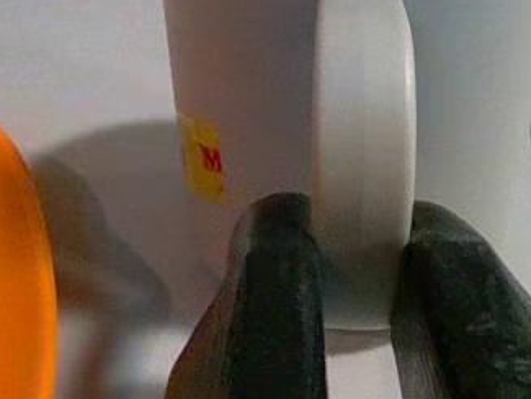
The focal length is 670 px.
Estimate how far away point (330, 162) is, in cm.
8.0
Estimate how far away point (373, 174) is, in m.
0.079
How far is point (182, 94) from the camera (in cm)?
13.7
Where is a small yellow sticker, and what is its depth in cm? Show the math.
Pixel: (198, 159)
Edge pixels: (197, 119), (207, 199)
Size in pixels = √((207 − 197)² + (199 − 119)²) = 81 px
Physical size ≈ 1.8 cm
Distance = focal length × physical size / size in pixels = 670 × 1.8 / 81 = 14.9 cm
